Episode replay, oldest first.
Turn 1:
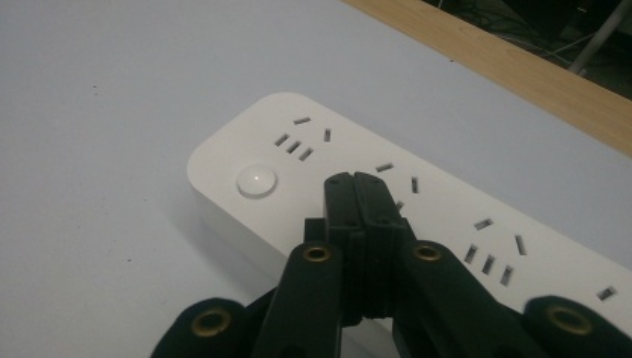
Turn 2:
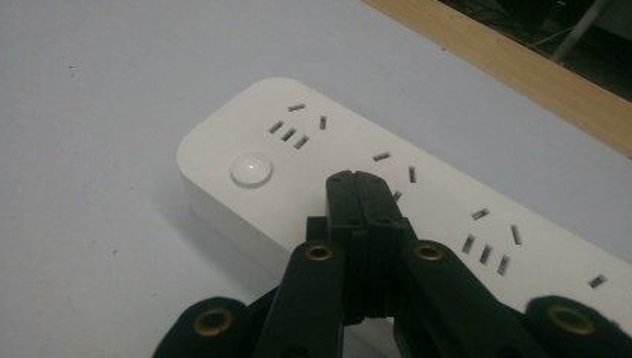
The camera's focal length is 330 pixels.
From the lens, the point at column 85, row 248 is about 129 millimetres away.
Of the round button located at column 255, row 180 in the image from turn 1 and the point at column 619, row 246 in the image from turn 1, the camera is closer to the round button located at column 255, row 180 in the image from turn 1.
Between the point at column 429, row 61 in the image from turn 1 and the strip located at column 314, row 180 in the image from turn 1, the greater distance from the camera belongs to the point at column 429, row 61 in the image from turn 1.
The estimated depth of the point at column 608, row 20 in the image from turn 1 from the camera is 1099 millimetres.
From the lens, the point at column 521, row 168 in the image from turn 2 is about 178 millimetres away.
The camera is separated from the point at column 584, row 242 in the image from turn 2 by 116 millimetres.
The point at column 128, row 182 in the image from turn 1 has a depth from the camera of 159 millimetres.
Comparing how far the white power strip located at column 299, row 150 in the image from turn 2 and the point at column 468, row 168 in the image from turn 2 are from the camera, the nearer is the white power strip located at column 299, row 150 in the image from turn 2.
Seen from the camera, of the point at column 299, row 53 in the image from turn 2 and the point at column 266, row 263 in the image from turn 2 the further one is the point at column 299, row 53 in the image from turn 2.
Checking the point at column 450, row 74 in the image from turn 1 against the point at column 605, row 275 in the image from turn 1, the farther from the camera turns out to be the point at column 450, row 74 in the image from turn 1.
